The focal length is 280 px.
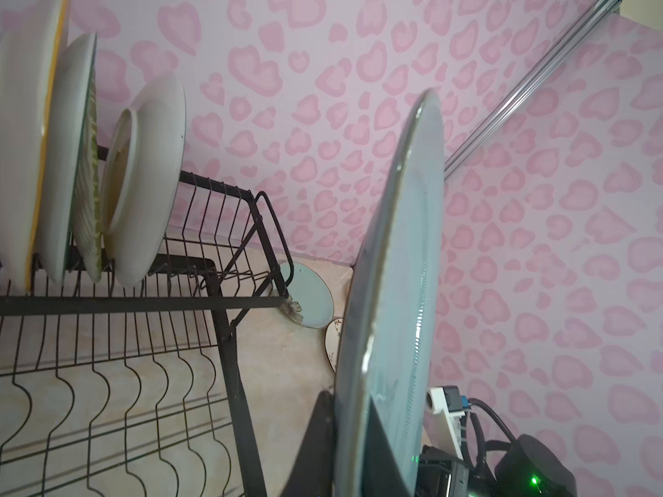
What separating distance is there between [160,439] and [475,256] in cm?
78.8

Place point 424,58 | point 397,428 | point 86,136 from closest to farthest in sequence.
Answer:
point 397,428 → point 86,136 → point 424,58

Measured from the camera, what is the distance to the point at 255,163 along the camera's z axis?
2.098 feet

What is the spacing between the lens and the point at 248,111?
0.557 meters

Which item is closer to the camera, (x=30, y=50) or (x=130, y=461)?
(x=30, y=50)

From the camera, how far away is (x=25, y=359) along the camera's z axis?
369 millimetres

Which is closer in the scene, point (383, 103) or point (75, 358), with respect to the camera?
point (75, 358)

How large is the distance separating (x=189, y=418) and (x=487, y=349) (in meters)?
0.694

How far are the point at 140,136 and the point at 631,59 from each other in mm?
956

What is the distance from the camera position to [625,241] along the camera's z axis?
0.561m

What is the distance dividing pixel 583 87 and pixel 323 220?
0.730 meters

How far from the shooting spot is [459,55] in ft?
2.059

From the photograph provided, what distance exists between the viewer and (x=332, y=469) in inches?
2.70

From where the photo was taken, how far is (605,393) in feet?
1.802

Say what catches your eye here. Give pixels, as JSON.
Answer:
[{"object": "large grey-blue plate", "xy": [390, 301]}, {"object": "black wire dish rack", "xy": [128, 296]}]

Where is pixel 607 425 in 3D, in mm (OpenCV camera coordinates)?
(561, 335, 540)

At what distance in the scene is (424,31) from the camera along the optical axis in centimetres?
56.8

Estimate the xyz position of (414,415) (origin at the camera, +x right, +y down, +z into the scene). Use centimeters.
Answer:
(4.8, 8.9, 15.6)
